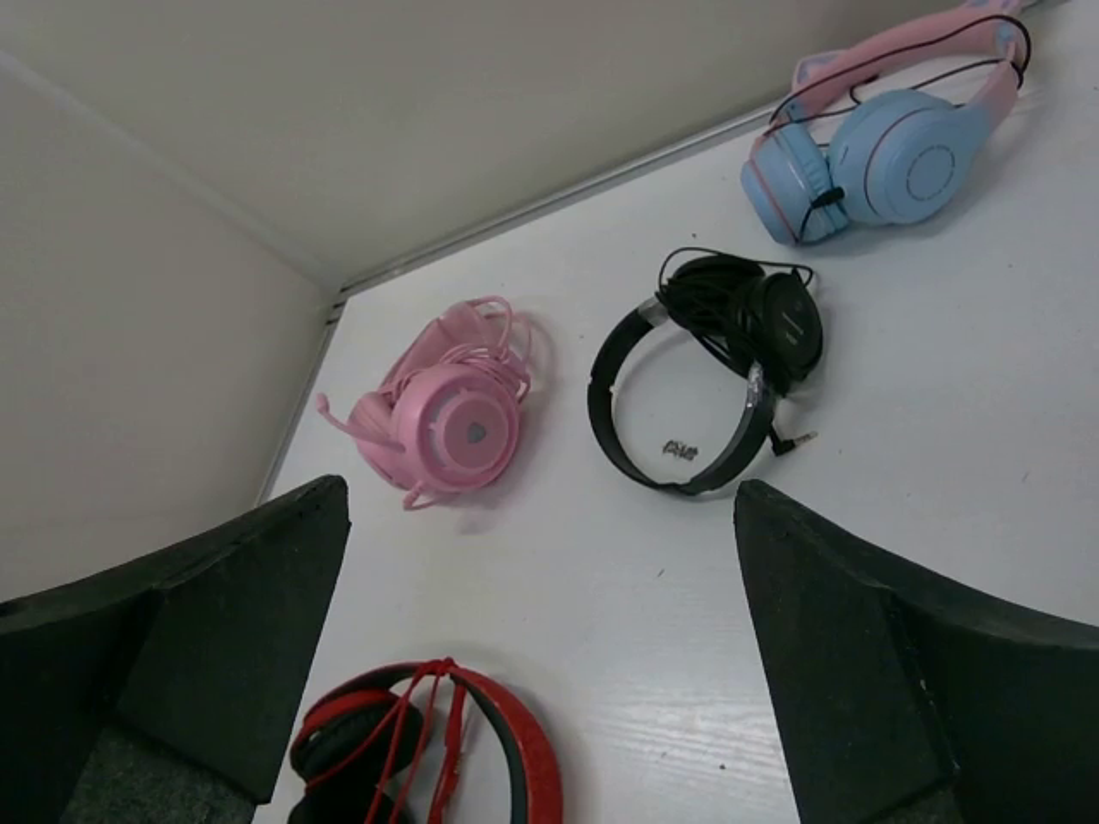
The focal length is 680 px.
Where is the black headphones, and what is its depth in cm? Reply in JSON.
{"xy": [752, 318], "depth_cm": 41.1}
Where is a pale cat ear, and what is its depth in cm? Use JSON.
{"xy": [807, 69], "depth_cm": 55.7}
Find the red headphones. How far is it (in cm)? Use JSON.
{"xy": [364, 730], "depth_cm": 43.2}
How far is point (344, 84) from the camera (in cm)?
68.7
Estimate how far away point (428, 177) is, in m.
0.788
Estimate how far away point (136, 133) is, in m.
0.804
